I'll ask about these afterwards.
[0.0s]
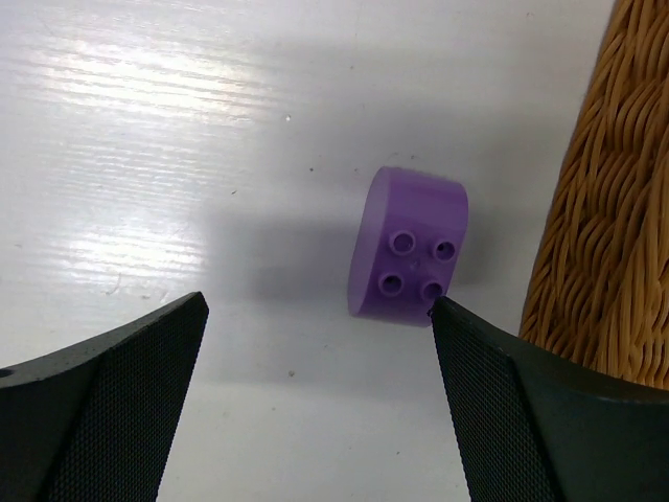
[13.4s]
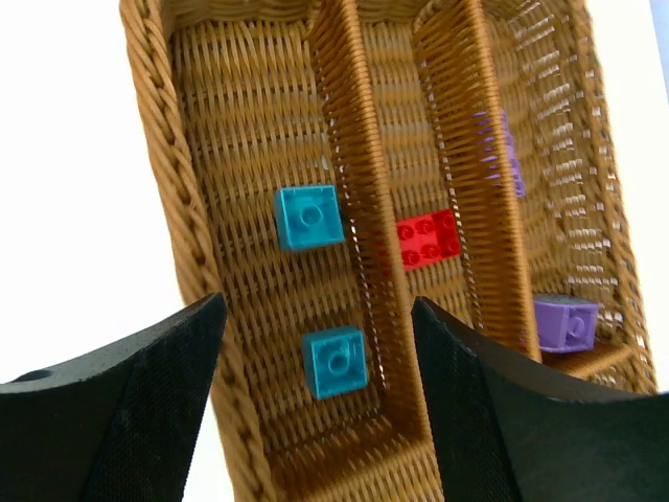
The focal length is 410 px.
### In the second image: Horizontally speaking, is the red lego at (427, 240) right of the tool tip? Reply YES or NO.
YES

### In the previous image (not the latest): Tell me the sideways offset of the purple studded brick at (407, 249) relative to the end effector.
0.032 meters to the right

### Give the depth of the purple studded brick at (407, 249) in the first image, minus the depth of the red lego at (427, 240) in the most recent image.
-0.115 meters

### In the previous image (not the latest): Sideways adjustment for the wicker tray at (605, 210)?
0.113 meters to the right

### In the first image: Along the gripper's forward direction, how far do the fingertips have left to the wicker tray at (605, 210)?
0.034 meters

